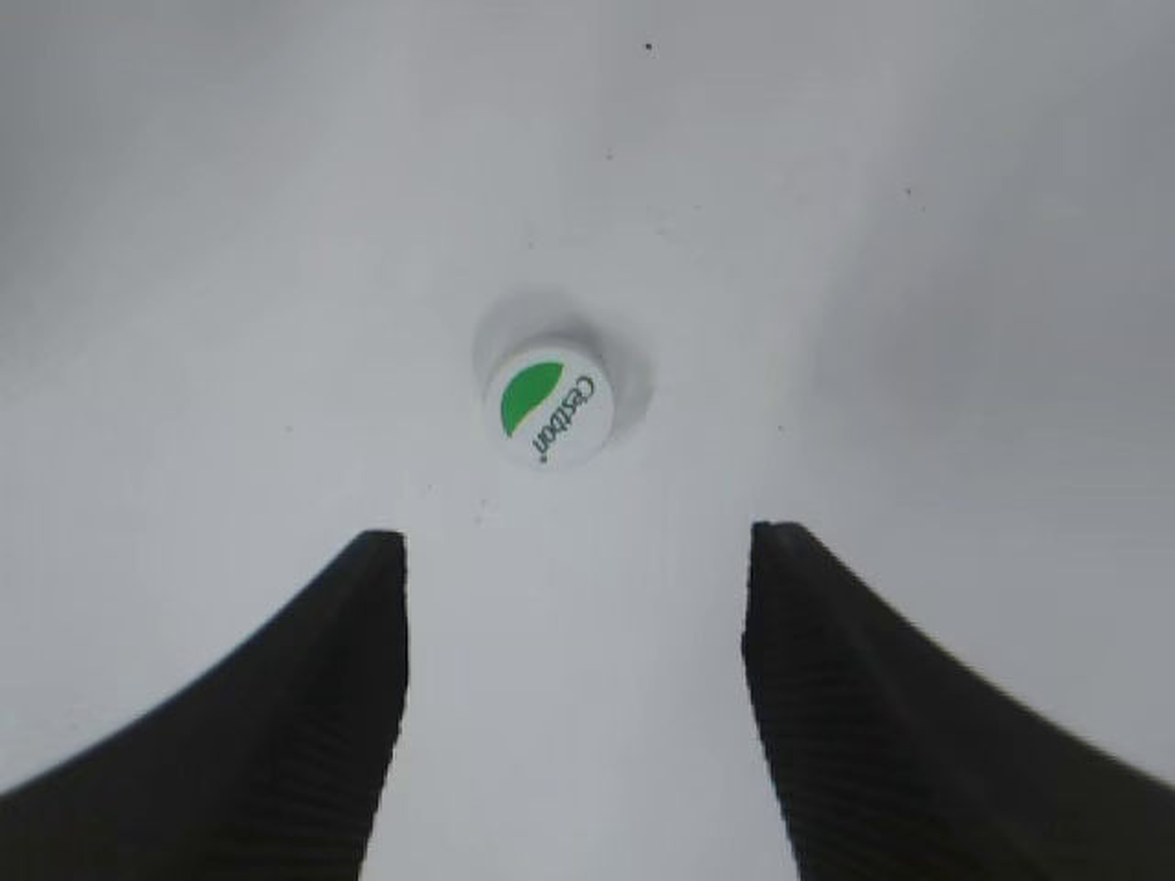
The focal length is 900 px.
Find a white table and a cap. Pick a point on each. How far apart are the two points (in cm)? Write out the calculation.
White table: pixel (955, 241), depth: about 20.4 cm
Cap: pixel (548, 410), depth: about 20.1 cm
Difference across the image: about 9.9 cm
Depth difference = 20.4 - 20.1 = 0.3 cm
Straight-line distance = sqrt(difference across the image^2 + depth difference^2) = sqrt(9.9^2 + 0.3^2) = 9.9 cm
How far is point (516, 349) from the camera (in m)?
0.207
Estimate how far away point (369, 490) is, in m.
0.216
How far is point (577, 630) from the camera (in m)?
0.228
